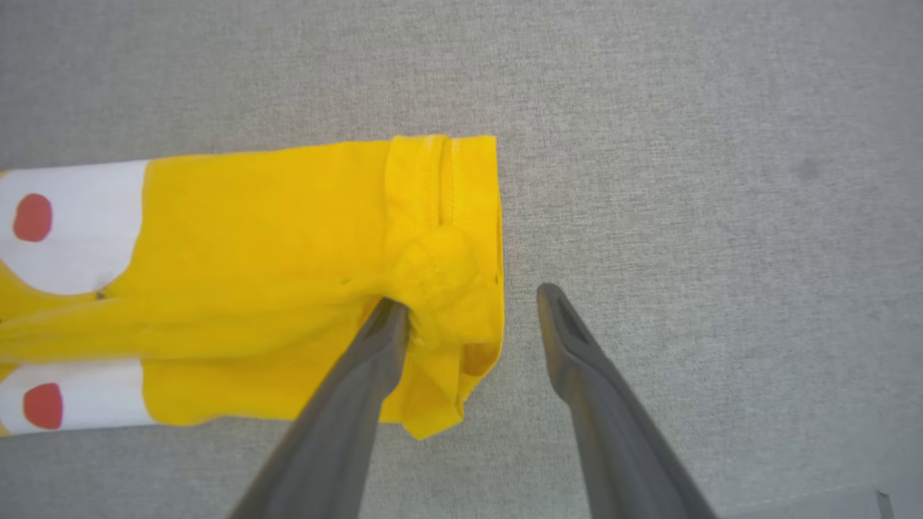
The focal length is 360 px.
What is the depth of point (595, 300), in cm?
14.2
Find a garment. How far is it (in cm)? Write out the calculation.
Location: (200, 269)
Endpoints: (251, 153), (251, 416)
Size in pixels = 416 − 153 = 263 px
Physical size ≈ 9.9 cm
Depth = focal length × physical size ÷ size in pixels = 360 × 9.9 ÷ 263 = 13.6 cm
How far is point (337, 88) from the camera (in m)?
0.15
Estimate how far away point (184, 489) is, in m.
0.15
